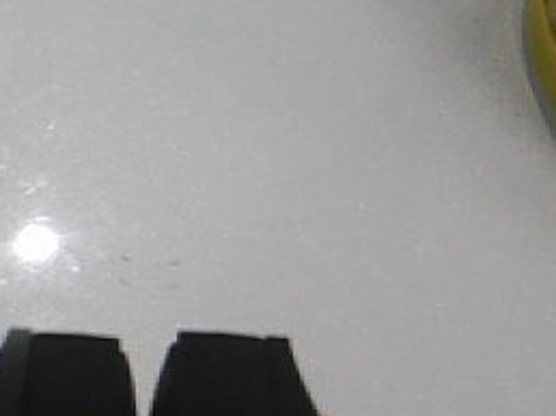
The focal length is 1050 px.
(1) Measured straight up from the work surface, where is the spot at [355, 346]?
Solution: 0.0 centimeters
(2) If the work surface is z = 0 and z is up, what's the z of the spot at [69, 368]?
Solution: 17.6 centimeters
